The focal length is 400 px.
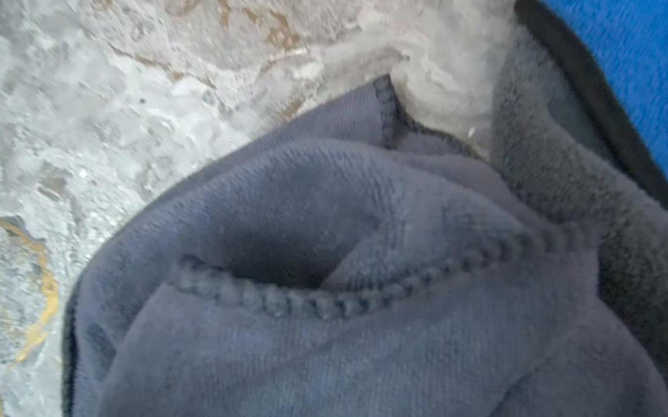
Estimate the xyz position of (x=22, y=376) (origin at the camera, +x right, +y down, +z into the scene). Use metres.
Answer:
(-0.116, 0.058, 0.138)

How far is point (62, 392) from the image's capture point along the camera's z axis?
134mm

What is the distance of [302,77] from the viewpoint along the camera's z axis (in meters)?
0.16

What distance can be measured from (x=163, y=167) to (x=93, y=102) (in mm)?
39

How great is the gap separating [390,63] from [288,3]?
0.05 m

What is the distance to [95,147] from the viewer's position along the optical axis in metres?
0.16

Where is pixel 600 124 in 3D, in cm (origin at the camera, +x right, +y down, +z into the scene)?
(8.0, -2.3, 12.9)

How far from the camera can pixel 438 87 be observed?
0.530 ft

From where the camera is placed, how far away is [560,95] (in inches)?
5.30

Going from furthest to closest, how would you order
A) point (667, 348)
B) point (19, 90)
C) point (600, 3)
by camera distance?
point (19, 90), point (600, 3), point (667, 348)

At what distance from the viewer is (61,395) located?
13.4cm

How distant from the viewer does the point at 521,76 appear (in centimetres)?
13.9

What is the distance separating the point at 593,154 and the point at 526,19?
0.05m

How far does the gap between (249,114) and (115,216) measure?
0.06 metres

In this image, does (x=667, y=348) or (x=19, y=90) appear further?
(x=19, y=90)

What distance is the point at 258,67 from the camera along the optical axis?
0.16m

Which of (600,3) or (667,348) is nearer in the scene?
(667,348)

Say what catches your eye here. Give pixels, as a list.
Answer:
- bunched grey cloth (352, 362)
